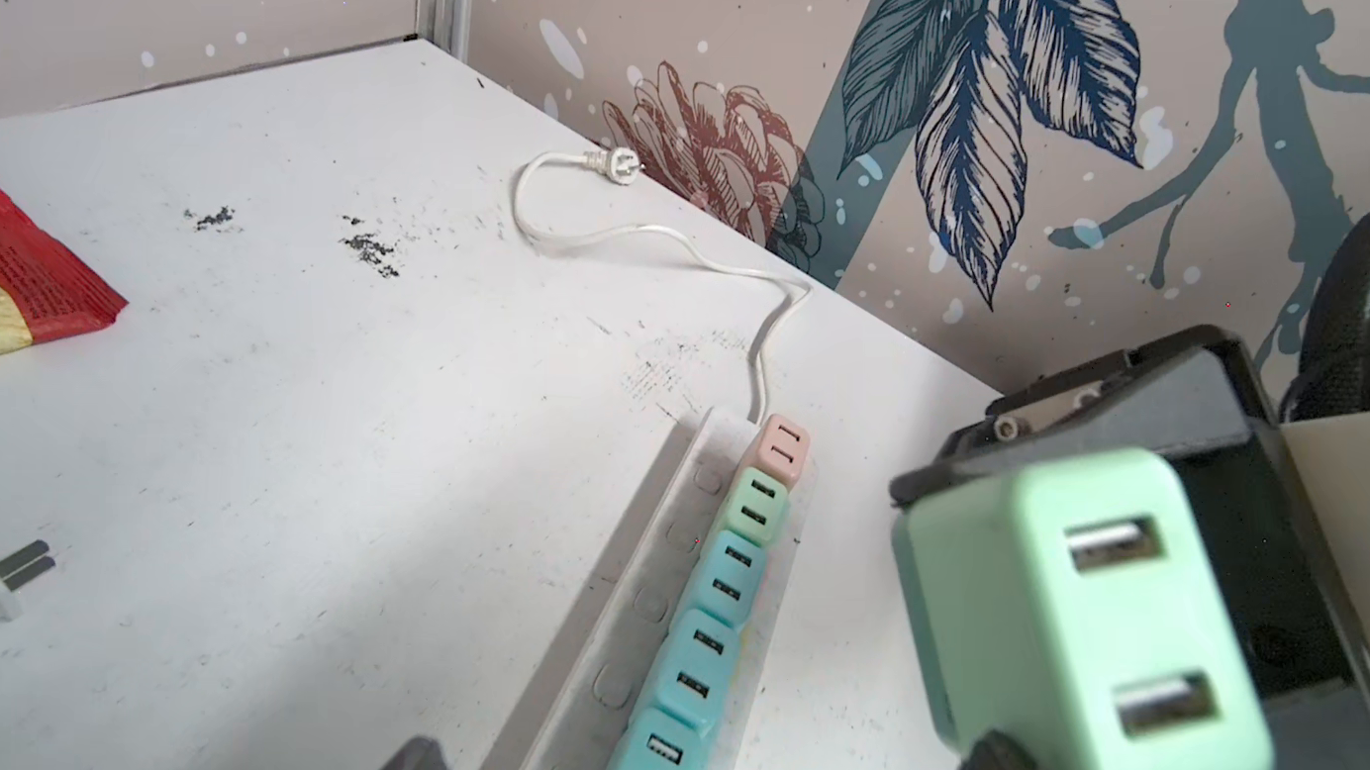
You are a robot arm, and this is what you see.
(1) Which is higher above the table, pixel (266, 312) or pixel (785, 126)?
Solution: pixel (785, 126)
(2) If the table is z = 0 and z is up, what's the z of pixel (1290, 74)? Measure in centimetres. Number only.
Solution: 28.8
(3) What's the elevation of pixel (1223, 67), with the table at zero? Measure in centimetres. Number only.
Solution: 27.5
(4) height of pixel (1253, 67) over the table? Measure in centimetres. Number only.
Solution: 28.2
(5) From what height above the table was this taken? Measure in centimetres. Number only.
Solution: 30.7
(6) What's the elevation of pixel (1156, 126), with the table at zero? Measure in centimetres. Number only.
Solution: 22.5
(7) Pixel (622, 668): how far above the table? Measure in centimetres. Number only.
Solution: 3.0
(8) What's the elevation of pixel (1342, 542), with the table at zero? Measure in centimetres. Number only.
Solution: 23.7
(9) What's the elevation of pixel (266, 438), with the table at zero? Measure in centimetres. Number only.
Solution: 0.0
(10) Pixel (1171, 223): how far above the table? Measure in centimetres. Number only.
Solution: 17.3
